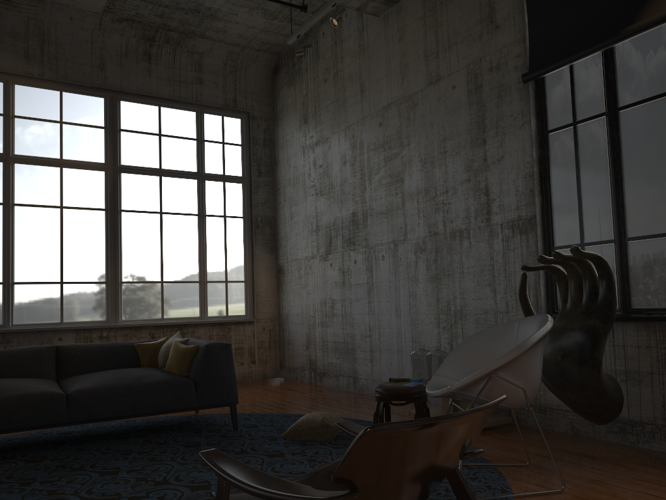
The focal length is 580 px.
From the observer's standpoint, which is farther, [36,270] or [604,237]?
[36,270]

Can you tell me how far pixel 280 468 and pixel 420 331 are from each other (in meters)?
2.82

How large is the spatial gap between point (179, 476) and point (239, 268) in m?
5.50

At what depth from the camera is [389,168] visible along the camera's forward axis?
692 cm

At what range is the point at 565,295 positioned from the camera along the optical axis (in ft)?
14.5

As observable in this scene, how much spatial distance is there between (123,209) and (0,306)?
206 centimetres

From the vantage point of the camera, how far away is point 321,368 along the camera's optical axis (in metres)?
8.25

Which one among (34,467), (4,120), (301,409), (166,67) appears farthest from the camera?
(166,67)

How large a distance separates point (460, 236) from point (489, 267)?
50 cm

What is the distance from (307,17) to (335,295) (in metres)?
4.00

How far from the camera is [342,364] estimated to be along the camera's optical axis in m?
7.78

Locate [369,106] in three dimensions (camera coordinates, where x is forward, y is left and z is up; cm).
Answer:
(729, -46, 205)

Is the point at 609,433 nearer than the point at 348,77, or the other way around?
the point at 609,433

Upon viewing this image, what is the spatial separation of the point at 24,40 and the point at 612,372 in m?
8.11

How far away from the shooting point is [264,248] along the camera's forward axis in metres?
9.40

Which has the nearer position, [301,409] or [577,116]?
[577,116]

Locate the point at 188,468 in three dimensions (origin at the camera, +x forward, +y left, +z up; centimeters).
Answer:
(413, 104, -143)

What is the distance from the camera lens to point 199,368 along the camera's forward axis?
5.26 m

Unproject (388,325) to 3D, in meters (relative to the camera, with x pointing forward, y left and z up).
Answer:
(6.92, -0.67, -0.68)

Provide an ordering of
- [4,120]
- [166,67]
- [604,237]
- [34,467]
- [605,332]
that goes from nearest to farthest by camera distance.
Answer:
[605,332]
[34,467]
[604,237]
[4,120]
[166,67]

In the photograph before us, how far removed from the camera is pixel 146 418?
612 cm

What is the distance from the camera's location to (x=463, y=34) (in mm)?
5889

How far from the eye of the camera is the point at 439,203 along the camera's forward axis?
243 inches
